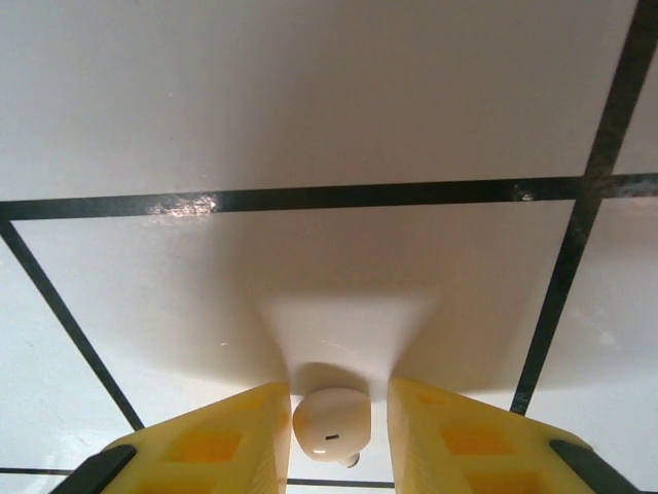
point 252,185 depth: 6.5 centimetres.
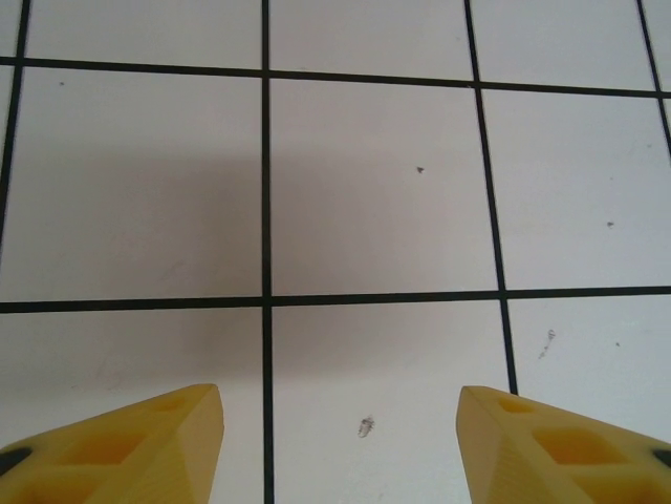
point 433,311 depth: 17.2 centimetres.
